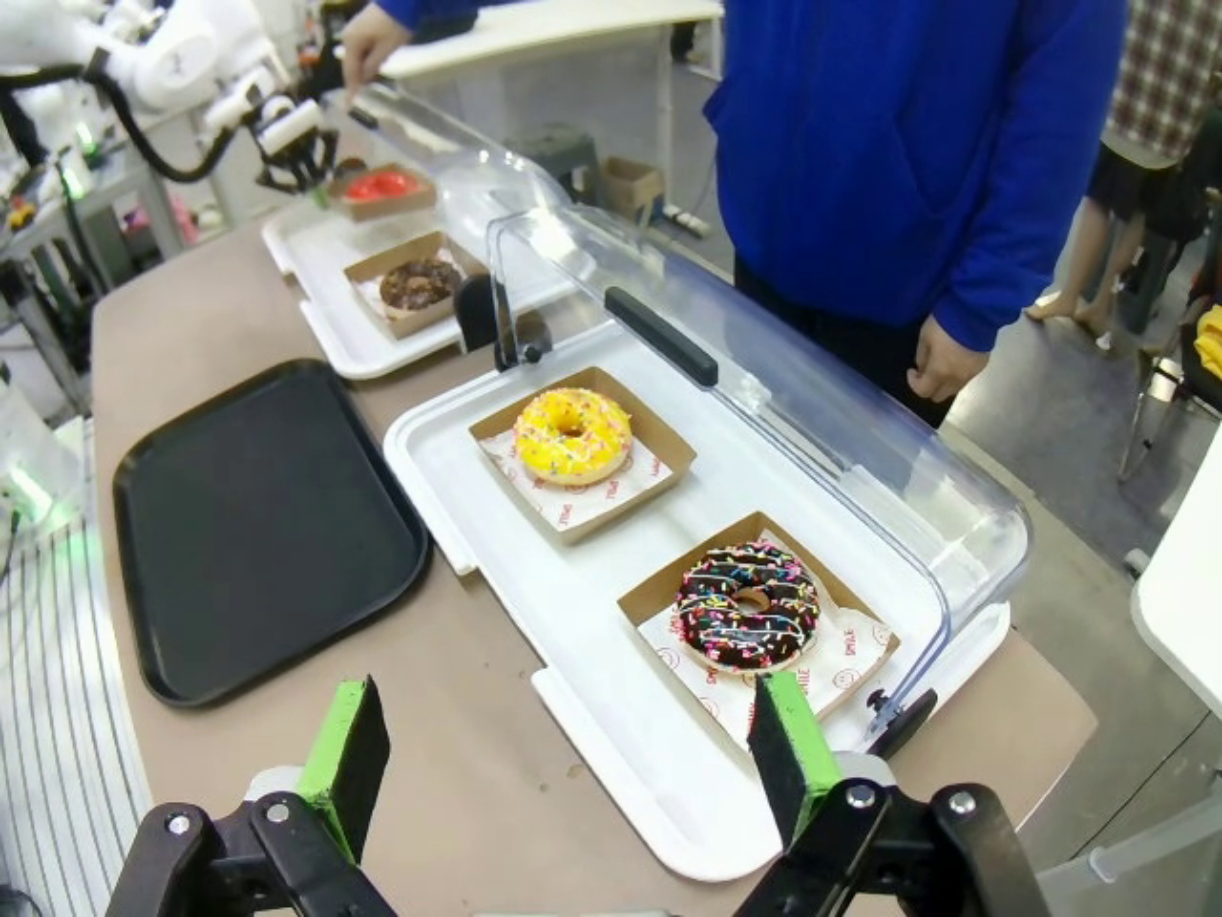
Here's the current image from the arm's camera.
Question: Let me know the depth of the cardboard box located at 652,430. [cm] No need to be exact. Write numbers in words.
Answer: Fifty-six centimetres

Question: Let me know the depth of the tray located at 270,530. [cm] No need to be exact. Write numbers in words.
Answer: Fifty-four centimetres

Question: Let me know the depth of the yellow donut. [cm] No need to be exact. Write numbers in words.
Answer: Fifty-six centimetres

